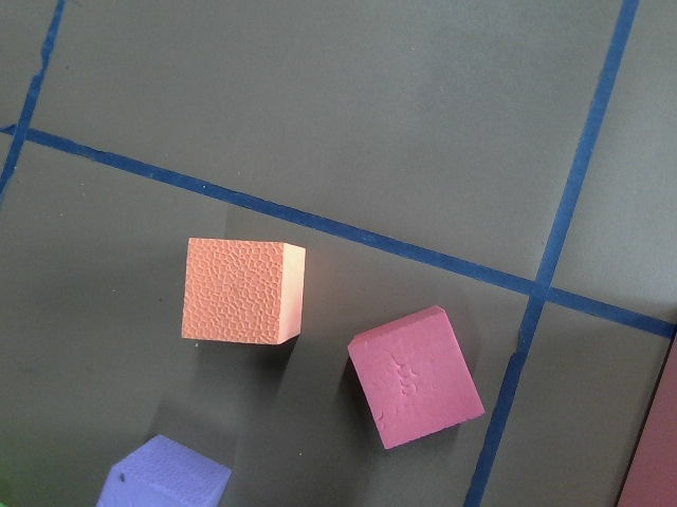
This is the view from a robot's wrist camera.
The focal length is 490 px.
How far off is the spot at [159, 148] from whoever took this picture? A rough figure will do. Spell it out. thirty-six centimetres
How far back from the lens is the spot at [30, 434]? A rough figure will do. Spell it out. thirty-six centimetres
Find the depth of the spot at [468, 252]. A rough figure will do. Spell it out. thirty-three centimetres
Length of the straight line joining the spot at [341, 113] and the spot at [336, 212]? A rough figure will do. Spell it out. seven centimetres
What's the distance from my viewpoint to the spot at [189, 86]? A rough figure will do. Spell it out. thirty-six centimetres
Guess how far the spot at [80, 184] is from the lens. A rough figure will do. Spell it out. thirty-seven centimetres
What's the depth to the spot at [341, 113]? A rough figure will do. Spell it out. thirty-four centimetres
